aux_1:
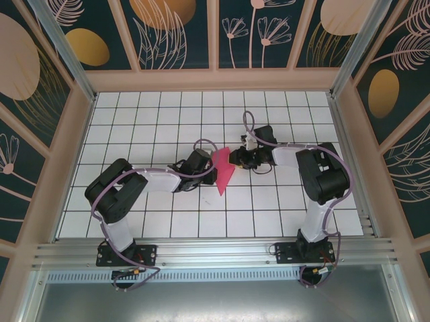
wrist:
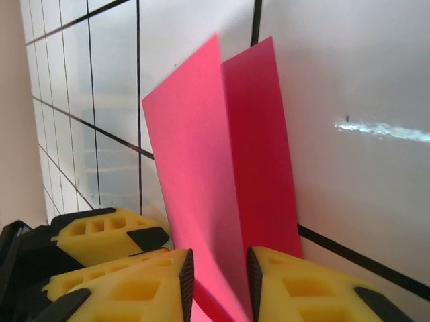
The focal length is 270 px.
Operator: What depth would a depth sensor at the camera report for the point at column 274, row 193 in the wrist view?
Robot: 0.101 m
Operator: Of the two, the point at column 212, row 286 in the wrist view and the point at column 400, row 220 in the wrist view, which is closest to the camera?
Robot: the point at column 400, row 220 in the wrist view
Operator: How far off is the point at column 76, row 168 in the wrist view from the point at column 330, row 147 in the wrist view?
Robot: 0.339 m
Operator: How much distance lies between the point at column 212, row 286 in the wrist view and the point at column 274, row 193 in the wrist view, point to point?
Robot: 0.076 m
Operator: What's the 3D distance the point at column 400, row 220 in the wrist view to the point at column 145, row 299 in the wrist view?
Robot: 0.072 m
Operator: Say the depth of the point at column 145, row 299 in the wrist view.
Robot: 0.071 m
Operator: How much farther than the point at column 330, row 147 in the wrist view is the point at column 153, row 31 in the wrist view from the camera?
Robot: 0.070 m
